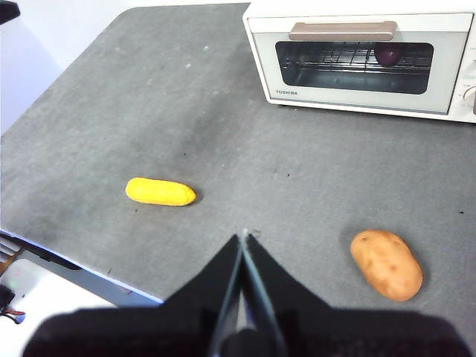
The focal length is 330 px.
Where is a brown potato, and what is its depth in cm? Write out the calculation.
Location: (386, 264)
Edges: (365, 278), (410, 249)
Span in pixels = sqrt((410 - 365)**2 + (278 - 249)**2) = 54 px
Actual span ~ 6.2 cm
Depth = focal length * actual span / span in pixels = 330 * 6.2 / 54 = 37.9 cm
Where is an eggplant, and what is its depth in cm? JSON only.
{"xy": [386, 53], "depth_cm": 46.2}
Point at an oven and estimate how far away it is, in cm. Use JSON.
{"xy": [364, 56], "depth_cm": 48.0}
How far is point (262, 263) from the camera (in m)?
0.10
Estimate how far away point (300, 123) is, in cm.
61.3
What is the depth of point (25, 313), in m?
0.53
